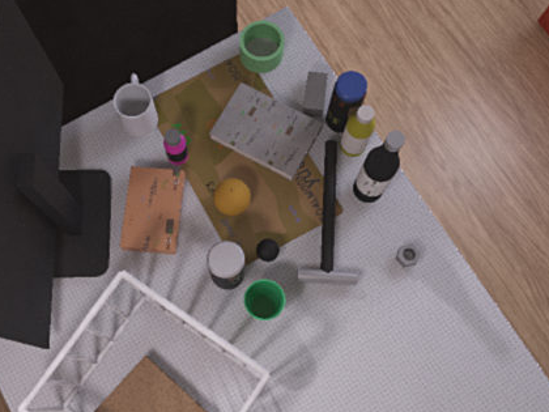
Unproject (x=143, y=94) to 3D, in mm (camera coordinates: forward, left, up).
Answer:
(1207, 263, 221)

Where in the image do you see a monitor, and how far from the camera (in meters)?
(26, 190), 0.905 meters

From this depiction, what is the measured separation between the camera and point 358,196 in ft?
3.920

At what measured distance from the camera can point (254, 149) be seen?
1.205 metres

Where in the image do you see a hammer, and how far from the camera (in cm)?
[328,229], 115.7 cm

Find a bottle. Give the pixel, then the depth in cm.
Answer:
(175, 147), 114.3 cm

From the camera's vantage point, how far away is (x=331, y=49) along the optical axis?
6.923 ft

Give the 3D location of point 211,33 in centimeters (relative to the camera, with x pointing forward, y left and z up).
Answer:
(171.6, 17.9, 47.8)

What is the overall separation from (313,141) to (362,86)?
0.539 ft

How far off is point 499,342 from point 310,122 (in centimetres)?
55.4

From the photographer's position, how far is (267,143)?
47.65 inches

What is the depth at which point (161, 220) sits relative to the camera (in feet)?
3.752

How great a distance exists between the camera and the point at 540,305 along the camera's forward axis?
1.859 m

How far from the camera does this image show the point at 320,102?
1.236 metres

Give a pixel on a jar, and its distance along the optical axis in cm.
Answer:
(345, 100), 112.4 cm

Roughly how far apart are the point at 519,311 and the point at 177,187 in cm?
120.9

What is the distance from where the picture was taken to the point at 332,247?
45.26 inches
